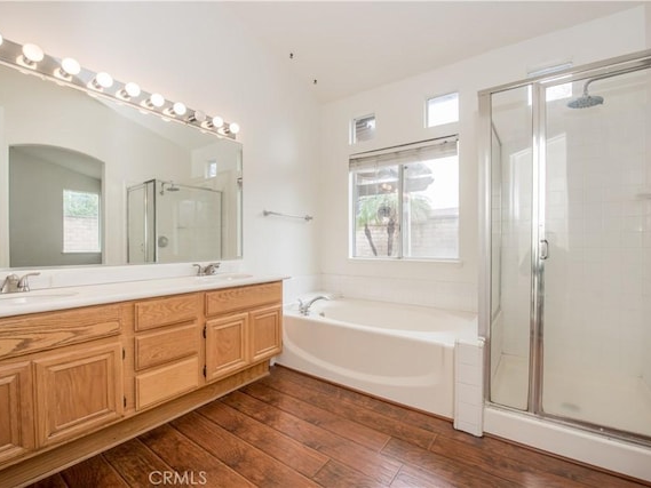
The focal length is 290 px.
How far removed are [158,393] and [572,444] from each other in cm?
216

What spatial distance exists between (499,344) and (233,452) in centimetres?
168

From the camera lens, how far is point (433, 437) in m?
1.60

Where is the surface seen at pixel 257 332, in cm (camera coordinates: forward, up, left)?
(219, -66, 50)

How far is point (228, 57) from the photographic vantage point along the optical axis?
8.40 ft

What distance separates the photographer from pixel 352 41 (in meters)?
2.64

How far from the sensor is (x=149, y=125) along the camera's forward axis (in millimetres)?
2100

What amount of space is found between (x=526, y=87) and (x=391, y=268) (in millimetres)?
1878

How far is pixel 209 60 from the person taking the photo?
2.44 meters

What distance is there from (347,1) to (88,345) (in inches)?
112

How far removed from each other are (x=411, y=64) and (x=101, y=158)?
266 centimetres

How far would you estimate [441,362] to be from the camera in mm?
1786

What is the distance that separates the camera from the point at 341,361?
2213 mm

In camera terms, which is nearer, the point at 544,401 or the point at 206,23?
the point at 544,401

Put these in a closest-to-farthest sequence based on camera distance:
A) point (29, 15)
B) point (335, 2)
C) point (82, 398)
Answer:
point (82, 398), point (29, 15), point (335, 2)

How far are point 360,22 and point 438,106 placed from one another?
40.8 inches

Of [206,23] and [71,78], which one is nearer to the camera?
[71,78]

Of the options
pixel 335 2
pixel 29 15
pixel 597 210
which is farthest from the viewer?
pixel 335 2

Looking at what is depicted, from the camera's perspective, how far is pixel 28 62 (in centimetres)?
161

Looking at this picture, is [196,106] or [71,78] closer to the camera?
[71,78]

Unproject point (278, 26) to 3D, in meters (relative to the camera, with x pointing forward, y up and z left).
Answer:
(2.62, 1.94, 0.41)

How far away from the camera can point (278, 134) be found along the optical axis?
118 inches

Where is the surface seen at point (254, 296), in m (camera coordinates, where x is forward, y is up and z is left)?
(2.16, -0.39, 0.52)
